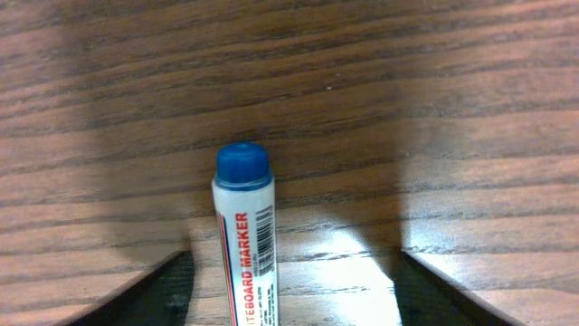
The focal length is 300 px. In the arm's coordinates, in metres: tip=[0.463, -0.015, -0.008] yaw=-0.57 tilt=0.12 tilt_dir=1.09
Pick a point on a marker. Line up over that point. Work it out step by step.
Marker: at (244, 244)
Spot straight below the gripper: (288, 264)
Error right in the image ≈ -0.011 m
Error up in the image ≈ 0.019 m
Image right, in the arm's axes = (cos(yaw), sin(yaw)) = (cos(-0.57), sin(-0.57)) = (0.842, -0.540)
Image up, in the arm's axes = (-sin(yaw), cos(yaw)) = (0.540, 0.842)
Move = error right × image right + error up × image up = -0.011 × (0.842, -0.540) + 0.019 × (0.540, 0.842) = (0.001, 0.022) m
Goal = tip + move = (0.463, -0.015) + (0.001, 0.022) = (0.464, 0.007) m
Length of the move = √(0.001² + 0.022²) = 0.022 m
Lined up already (within 0.02 m)? 0.022 ≥ 0.02, so no
